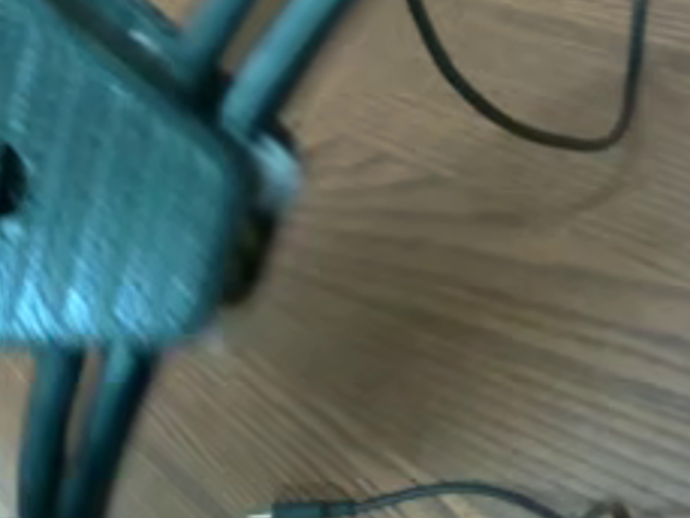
> From where this photo was taken, how far away is point (555, 495)?
A: 0.09 meters
B: 0.19 meters
C: 0.40 meters
C
> Depth-wise, which is further back, point (194, 317) or point (314, 426)?
A: point (194, 317)
B: point (314, 426)
B
> Which is closer to the camera if you compare point (610, 221) and point (242, 390)?
A: point (242, 390)
B: point (610, 221)
B
> Quick sanity check: point (477, 447) more than 0.9 meters out from the camera?
A: No
B: Yes
A
> Tell me how far into the scene point (173, 245) sits, measured from the camera.
A: 0.02 meters
B: 0.04 meters
C: 0.03 meters
D: 0.07 meters
D
> Could you tell me how far apart point (173, 245) and point (242, 390) really are?
A: 0.44 meters
B: 0.83 meters
C: 0.13 meters
D: 0.24 meters
A
